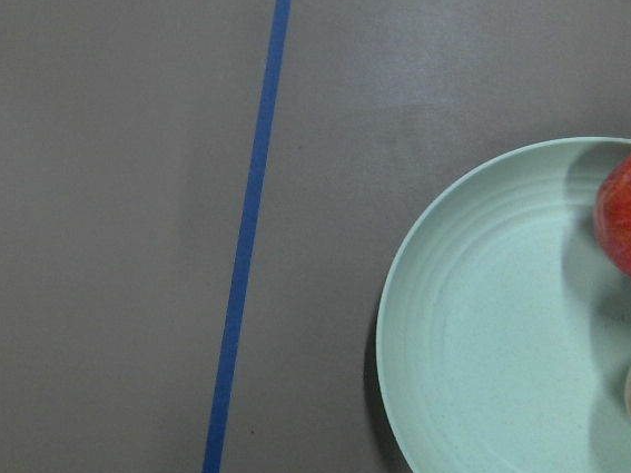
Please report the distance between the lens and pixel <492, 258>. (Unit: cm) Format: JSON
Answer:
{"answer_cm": 29.9}
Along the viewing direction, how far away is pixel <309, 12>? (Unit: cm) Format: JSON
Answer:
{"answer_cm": 34.5}
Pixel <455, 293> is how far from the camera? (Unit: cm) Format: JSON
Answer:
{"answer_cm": 29.6}
